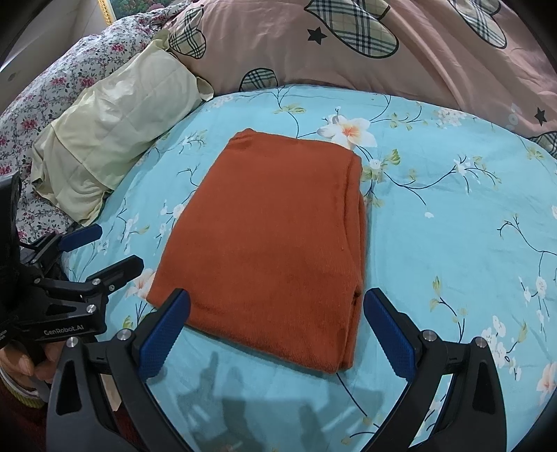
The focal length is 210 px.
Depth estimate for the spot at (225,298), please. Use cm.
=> Somewhere near 20.0 centimeters.
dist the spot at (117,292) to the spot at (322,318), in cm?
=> About 31.2 centimeters.
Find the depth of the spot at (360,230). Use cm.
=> Looks like 22.4 centimeters.
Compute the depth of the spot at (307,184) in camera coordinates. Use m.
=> Approximately 0.264 meters.
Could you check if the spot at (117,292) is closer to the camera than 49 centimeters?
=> Yes.
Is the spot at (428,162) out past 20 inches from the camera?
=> No.
